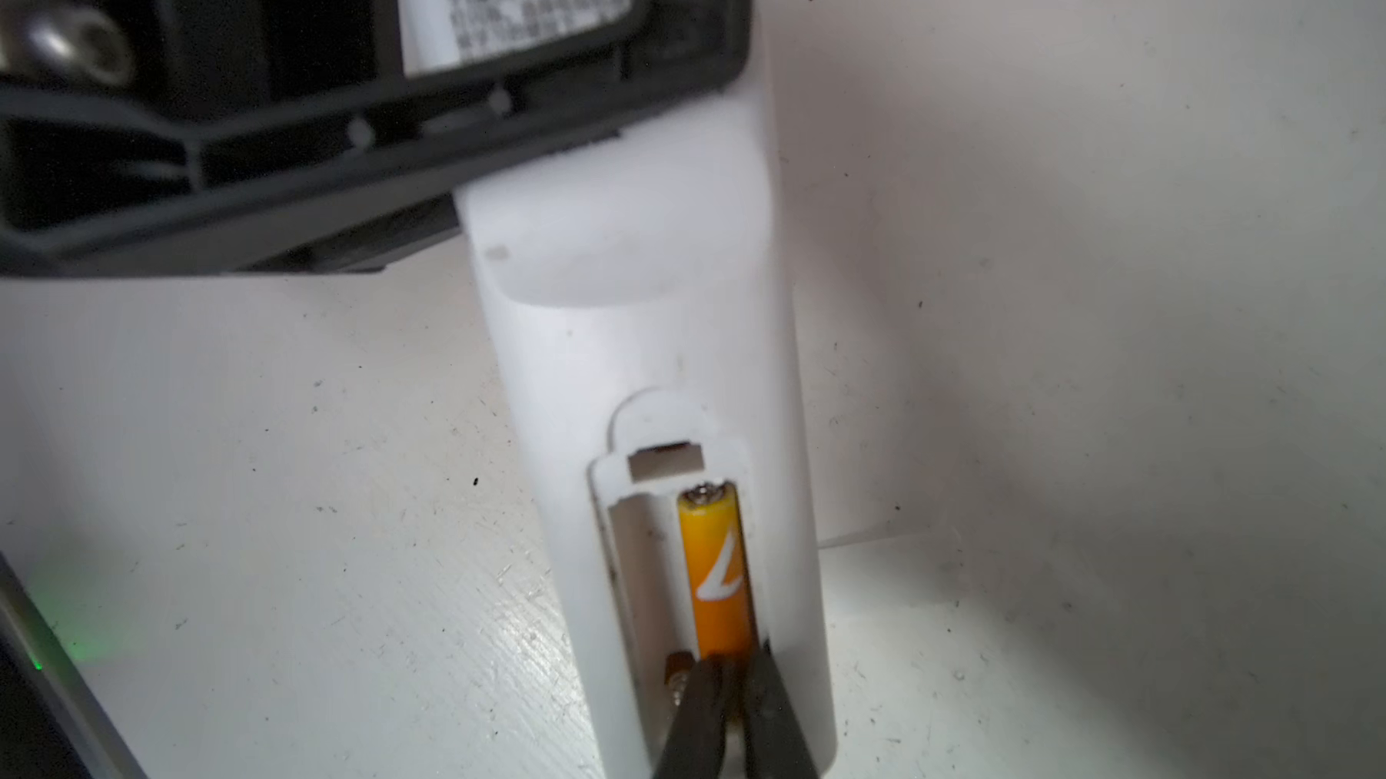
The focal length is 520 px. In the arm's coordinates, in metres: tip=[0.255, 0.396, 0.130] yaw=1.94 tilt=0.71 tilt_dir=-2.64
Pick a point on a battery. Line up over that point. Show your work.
Battery: at (709, 522)
Going straight down, the gripper lands at: (763, 595)
Offset right in the picture: about -0.001 m
Offset up in the picture: about 0.027 m
Picture right, in the arm's axes = (cos(yaw), sin(yaw)) = (cos(1.94), sin(1.94)) = (-0.361, 0.933)
Picture up, in the arm's axes = (-sin(yaw), cos(yaw)) = (-0.933, -0.361)
Move = offset right * picture right + offset up * picture up = -0.001 * (-0.361, 0.933) + 0.027 * (-0.933, -0.361) = (-0.025, -0.011) m
Target = tip + move = (0.255, 0.396) + (-0.025, -0.011) = (0.230, 0.385) m
Distance to move = sqrt((-0.025)^2 + (-0.011)^2) = 0.027 m
Already lined up (within 0.02 m)? 0.027 >= 0.02, so no
